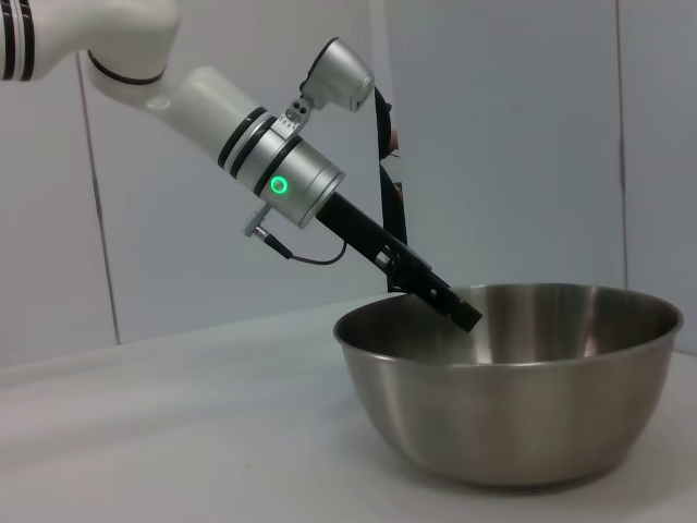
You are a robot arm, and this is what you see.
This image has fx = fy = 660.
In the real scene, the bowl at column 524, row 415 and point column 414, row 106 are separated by 62 cm, point to point.
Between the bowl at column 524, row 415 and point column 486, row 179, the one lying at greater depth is point column 486, row 179.
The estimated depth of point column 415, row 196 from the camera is 94 cm.
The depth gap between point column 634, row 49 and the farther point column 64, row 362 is 17 cm.
